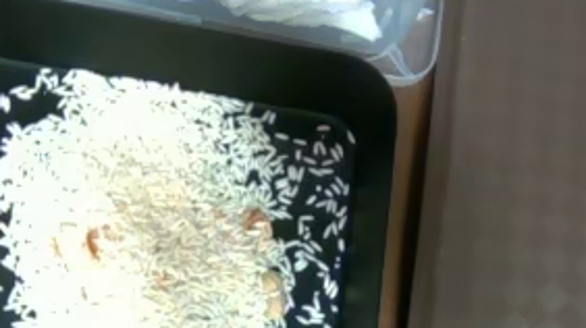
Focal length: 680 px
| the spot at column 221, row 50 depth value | 29.4 cm |
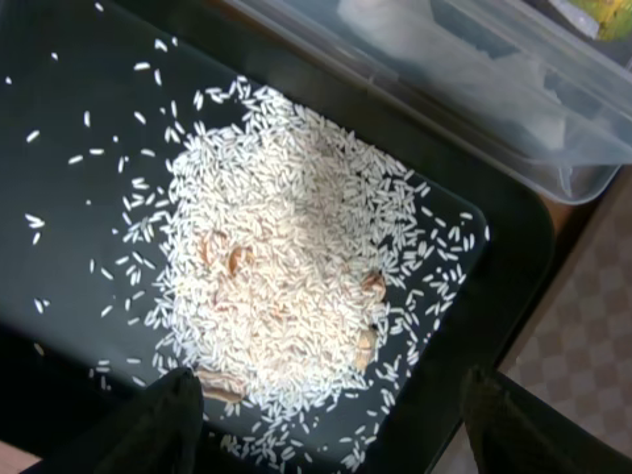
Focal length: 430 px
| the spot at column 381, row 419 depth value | 21.4 cm |
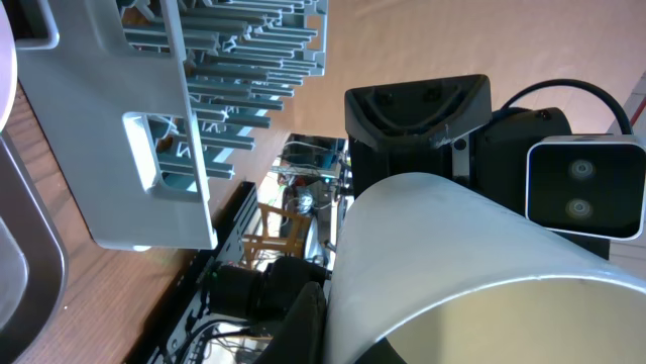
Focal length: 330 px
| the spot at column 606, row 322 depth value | 7.1 cm |
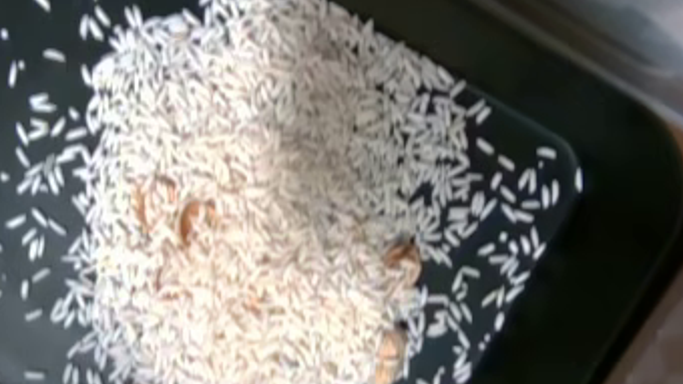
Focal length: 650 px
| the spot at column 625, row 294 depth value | 19.9 cm |
